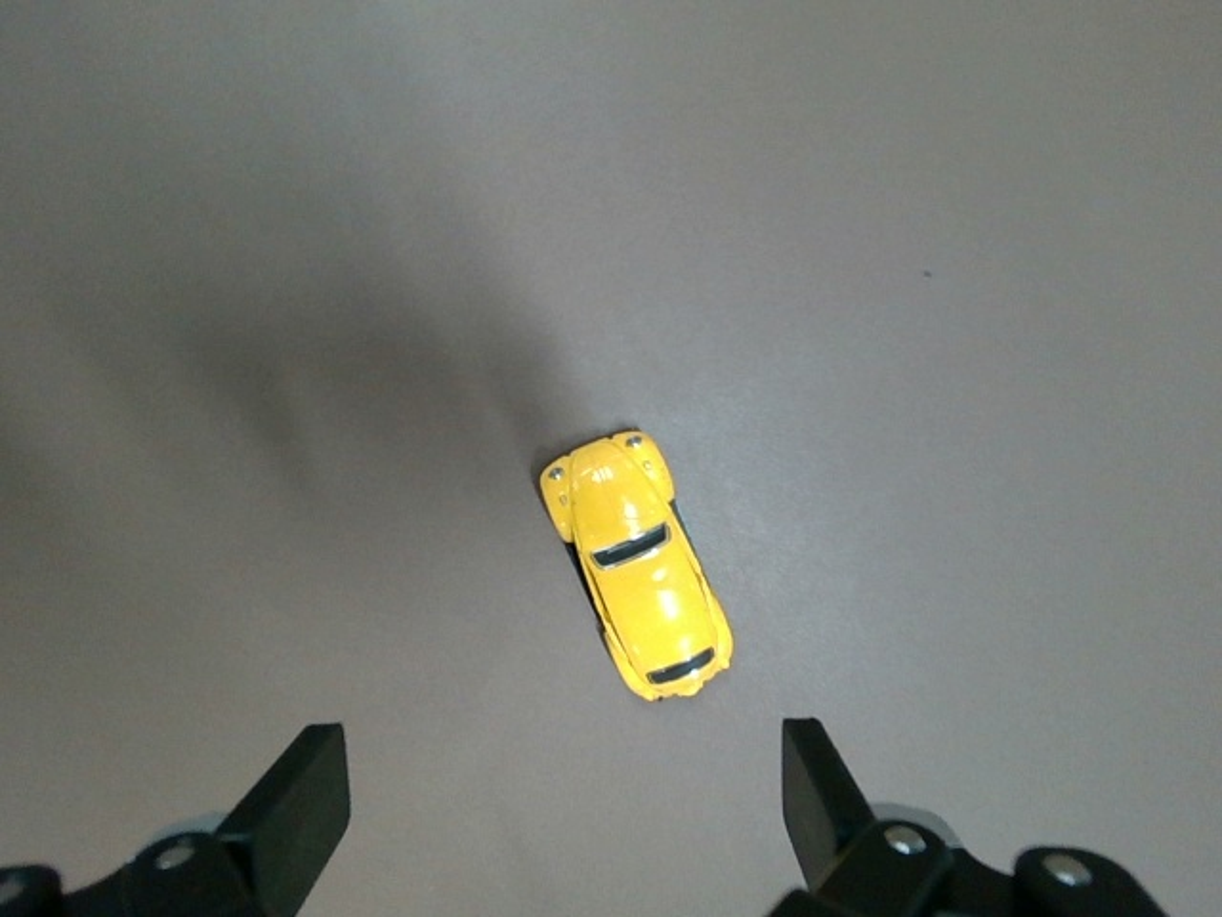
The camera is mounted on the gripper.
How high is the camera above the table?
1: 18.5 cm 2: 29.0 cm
2: 29.0 cm
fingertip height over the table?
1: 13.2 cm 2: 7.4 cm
1: 13.2 cm
